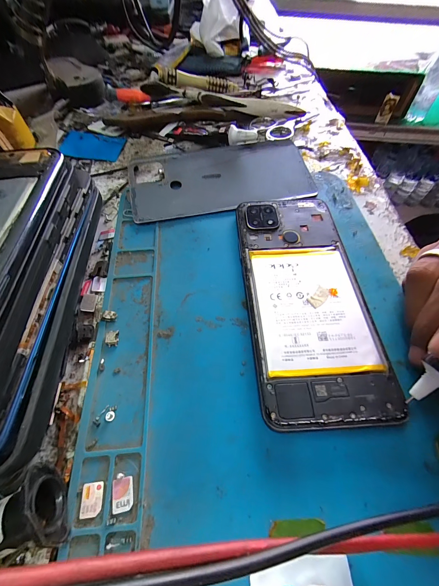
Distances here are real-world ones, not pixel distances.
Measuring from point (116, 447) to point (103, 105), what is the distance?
35.8 cm

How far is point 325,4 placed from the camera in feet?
2.018

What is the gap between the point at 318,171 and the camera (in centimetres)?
22.5

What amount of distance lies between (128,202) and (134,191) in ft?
0.038

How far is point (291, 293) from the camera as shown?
0.506 ft

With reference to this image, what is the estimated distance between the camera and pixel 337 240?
0.176 metres

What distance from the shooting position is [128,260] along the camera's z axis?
0.177 m

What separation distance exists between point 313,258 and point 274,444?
116mm

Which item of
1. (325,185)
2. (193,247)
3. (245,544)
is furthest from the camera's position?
(325,185)

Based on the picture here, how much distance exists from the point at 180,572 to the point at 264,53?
473 millimetres

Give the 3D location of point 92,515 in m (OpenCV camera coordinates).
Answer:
(-0.056, 0.097, 0.106)

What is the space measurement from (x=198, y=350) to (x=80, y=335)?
0.071m

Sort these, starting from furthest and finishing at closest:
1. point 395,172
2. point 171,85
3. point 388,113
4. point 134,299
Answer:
point 395,172 → point 388,113 → point 171,85 → point 134,299

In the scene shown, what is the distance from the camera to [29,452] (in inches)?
3.93

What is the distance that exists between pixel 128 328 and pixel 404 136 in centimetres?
128.9

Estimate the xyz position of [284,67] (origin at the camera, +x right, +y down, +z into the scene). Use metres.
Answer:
(0.092, -0.319, 0.344)

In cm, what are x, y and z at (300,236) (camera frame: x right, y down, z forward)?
(5.9, -4.2, 17.8)

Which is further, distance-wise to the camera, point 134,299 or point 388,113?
point 388,113

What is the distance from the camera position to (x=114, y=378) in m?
0.135

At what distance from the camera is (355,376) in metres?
0.129

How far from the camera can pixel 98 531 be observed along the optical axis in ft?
0.339

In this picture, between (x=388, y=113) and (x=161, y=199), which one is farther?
(x=388, y=113)

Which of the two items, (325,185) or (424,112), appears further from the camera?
(424,112)
